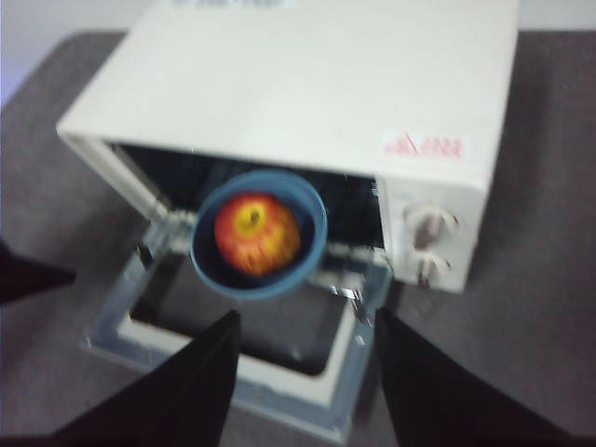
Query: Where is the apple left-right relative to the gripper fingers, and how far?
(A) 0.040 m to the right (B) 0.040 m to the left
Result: (B)
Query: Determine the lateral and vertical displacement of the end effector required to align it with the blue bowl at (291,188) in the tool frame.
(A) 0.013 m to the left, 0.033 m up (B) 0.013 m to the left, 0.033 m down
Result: (B)
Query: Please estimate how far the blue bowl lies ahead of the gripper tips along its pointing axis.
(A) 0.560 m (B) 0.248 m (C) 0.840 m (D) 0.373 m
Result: (B)
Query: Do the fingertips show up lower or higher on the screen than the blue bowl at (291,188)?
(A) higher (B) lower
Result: (B)
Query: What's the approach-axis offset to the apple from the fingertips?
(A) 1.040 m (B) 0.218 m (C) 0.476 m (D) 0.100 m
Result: (B)
